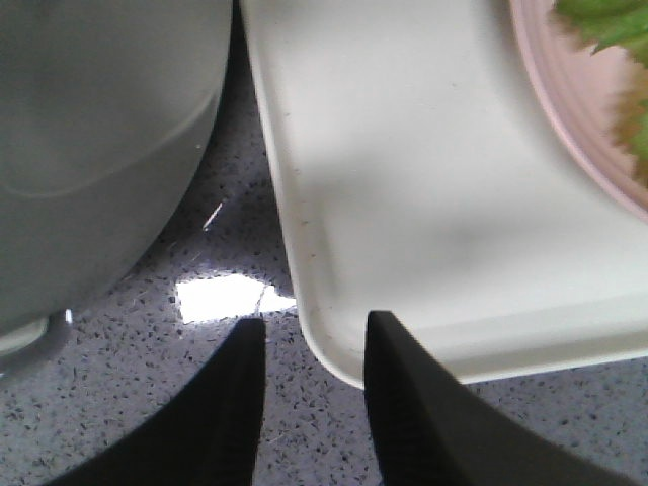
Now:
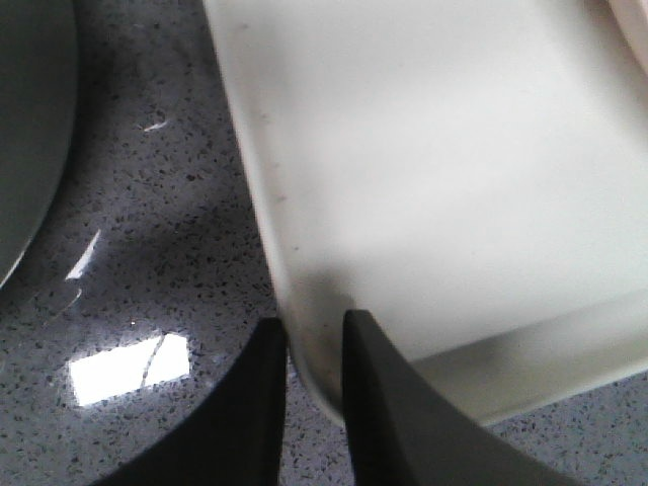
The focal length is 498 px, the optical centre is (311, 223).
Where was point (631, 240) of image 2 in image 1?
out of view
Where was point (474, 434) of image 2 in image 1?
on the gripper
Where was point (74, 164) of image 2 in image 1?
[215, 126]
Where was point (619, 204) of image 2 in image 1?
out of view
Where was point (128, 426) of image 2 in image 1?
hidden
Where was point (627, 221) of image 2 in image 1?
out of view
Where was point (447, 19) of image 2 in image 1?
out of view
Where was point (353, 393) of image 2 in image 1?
on the gripper
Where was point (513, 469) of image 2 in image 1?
on the gripper
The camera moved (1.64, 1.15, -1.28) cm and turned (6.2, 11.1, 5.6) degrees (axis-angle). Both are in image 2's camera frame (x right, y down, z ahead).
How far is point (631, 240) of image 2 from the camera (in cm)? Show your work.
Same point in image 1: out of view, so can't triangulate
Estimated depth ≈ 13.9 cm
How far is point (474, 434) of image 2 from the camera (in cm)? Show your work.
Same point in image 1: it moves with the camera, so can't triangulate
Estimated depth ≈ 7.0 cm
